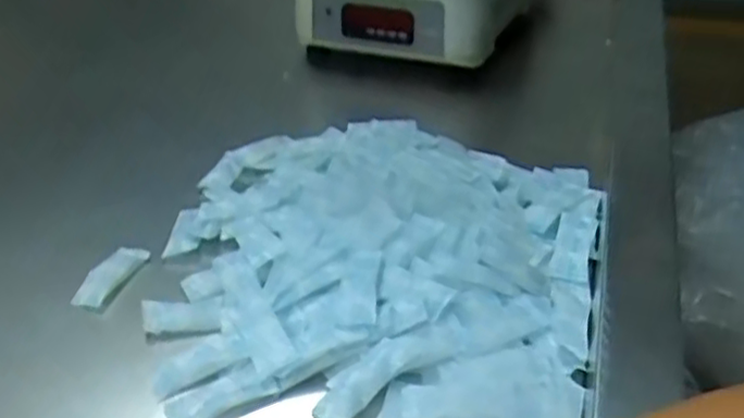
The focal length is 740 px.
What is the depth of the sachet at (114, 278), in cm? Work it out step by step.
Endpoints: (135, 248), (79, 306)
Actual size ≈ 6.2 cm
Size in pixels = √((135 - 79)² + (306 - 248)²) = 81 px
Distance = focal length × actual size / size in pixels = 740 × 6.2 / 81 = 56.6 cm
